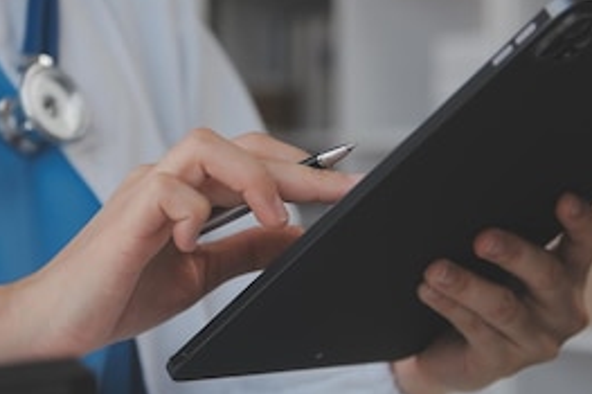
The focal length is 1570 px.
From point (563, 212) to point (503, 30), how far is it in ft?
6.45

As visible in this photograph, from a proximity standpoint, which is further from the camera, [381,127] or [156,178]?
[381,127]

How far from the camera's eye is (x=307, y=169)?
2.83 feet

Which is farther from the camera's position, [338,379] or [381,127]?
[381,127]

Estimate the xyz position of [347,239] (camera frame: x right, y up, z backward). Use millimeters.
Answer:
(26, -22, -796)

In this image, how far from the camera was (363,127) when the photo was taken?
3318 millimetres

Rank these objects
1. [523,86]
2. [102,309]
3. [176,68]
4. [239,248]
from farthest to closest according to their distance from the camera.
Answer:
[176,68] > [239,248] > [102,309] > [523,86]

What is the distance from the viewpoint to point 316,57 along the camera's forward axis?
362 cm

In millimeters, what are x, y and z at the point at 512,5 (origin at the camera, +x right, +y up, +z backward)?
(403, 357, -2929)

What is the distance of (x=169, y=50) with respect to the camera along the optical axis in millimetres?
1470

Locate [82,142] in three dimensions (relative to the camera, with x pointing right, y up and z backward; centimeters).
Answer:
(-18, 4, -130)

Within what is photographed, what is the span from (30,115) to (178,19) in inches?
11.6

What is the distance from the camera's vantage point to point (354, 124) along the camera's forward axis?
3316 millimetres

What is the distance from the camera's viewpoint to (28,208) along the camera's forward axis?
1268 mm

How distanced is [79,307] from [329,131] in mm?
2631

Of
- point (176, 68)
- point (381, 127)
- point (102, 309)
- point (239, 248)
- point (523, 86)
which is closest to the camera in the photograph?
point (523, 86)

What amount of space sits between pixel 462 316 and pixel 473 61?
1.97 meters

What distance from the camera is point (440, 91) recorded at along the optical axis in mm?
3120

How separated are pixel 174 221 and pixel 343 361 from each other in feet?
0.67

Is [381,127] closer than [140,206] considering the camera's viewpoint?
No

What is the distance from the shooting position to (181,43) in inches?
58.8

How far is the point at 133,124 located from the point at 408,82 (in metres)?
2.06

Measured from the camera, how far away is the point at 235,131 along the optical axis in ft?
4.89
